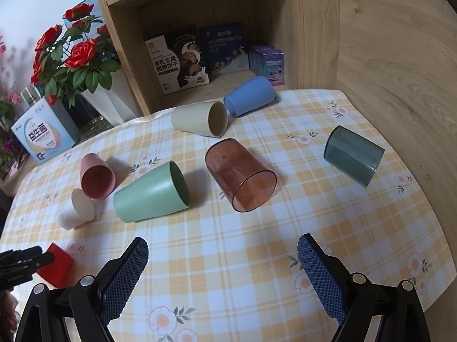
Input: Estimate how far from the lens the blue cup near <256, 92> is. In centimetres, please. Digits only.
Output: 39.2
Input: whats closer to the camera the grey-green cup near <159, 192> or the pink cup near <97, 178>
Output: grey-green cup
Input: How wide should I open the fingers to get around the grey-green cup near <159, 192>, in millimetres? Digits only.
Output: 61
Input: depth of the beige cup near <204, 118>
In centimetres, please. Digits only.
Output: 34.3
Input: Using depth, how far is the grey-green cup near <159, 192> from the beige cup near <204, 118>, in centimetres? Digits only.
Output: 17.0
